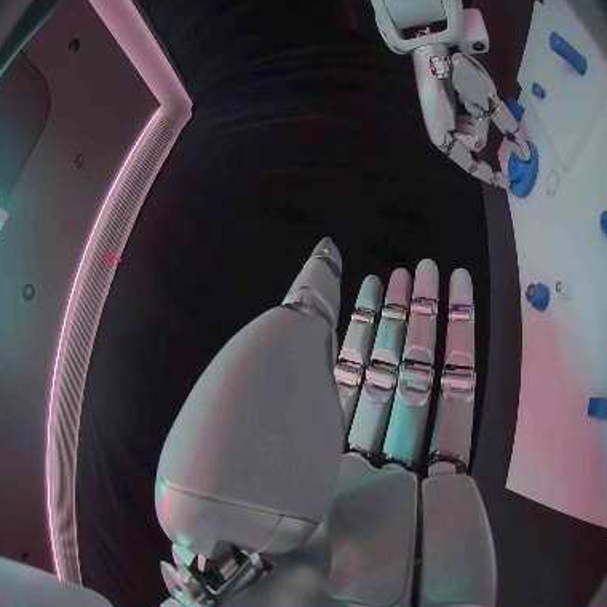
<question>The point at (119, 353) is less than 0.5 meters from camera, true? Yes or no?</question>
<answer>no</answer>
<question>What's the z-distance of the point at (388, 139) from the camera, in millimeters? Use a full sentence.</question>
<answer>The distance between the lens and the point at (388, 139) is 737 millimeters.</answer>
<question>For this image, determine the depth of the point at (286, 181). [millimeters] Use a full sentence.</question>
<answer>The point at (286, 181) appears at a camera distance of 793 millimeters.</answer>
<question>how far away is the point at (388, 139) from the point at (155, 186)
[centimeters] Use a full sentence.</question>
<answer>The vector from the point at (155, 186) to the point at (388, 139) has a length of 127.7 centimeters.</answer>
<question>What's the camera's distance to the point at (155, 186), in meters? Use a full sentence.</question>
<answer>The camera sees the point at (155, 186) at a depth of 1.089 meters.</answer>
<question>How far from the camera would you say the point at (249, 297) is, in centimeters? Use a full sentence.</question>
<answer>The point at (249, 297) lies at roughly 69.3 centimeters from the camera.</answer>
